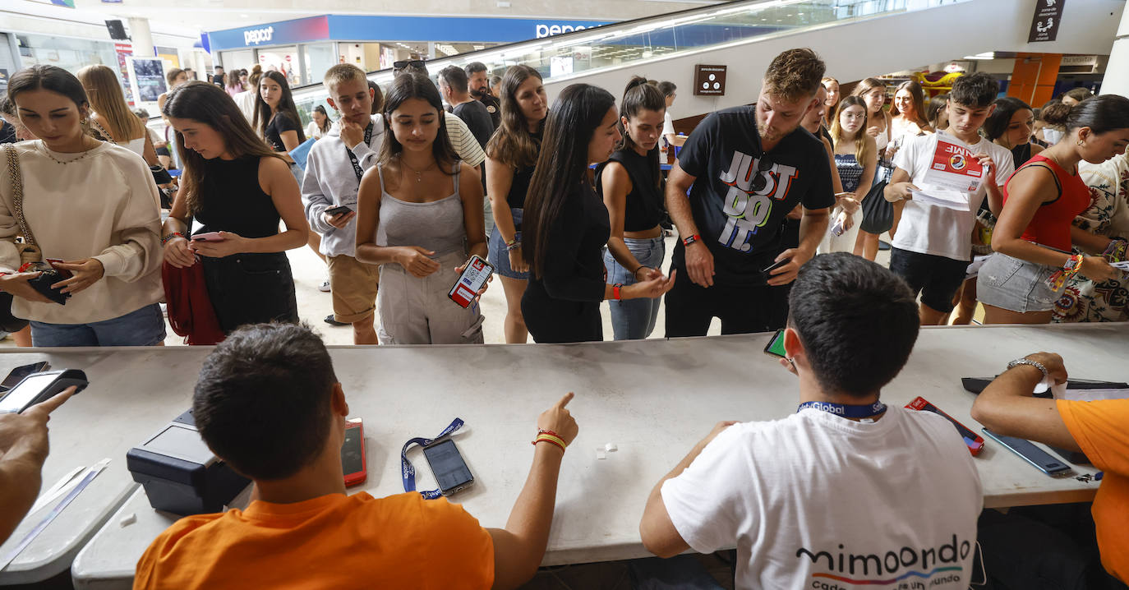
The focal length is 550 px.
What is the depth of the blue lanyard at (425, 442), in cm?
129.2
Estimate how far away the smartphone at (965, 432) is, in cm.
143.3
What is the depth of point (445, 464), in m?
1.317
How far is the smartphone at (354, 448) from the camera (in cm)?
133.0
